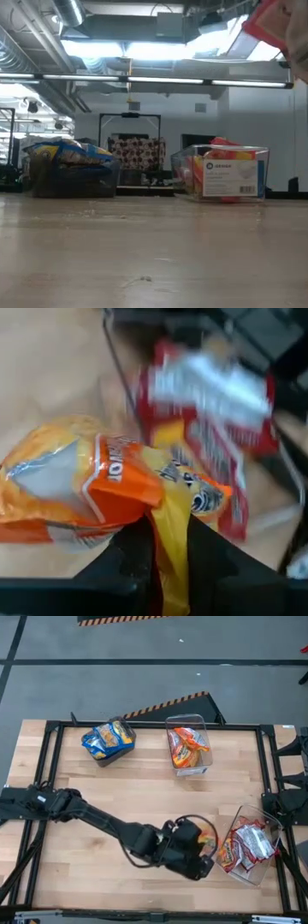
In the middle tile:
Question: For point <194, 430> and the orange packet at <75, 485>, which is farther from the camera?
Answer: Point <194, 430> lies farther out.

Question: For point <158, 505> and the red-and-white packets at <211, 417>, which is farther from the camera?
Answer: The red-and-white packets at <211, 417> lies farther out.

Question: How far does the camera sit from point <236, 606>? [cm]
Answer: Roughly 5.0 cm.

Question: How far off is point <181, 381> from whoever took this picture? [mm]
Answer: Its depth is about 269 mm.

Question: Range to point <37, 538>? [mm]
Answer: Roughly 103 mm.

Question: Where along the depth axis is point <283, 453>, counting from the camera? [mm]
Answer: I'd estimate 452 mm.

